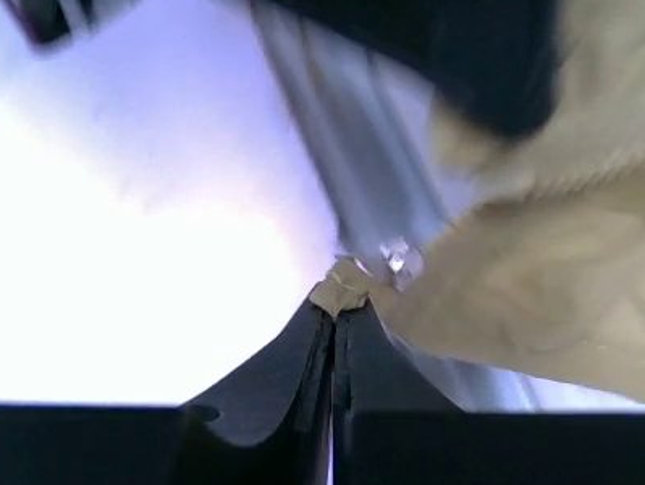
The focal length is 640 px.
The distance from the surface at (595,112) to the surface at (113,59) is 23.2 centimetres.
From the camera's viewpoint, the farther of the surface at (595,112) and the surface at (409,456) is the surface at (595,112).
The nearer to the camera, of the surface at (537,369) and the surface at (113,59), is the surface at (537,369).
